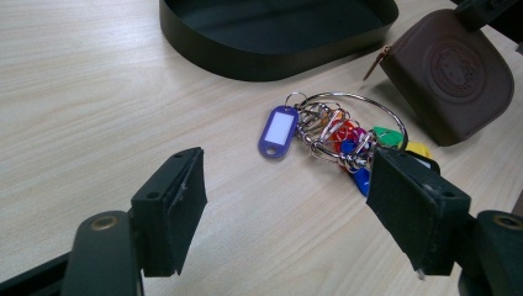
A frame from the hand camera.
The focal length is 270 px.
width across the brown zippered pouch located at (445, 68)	90 millimeters
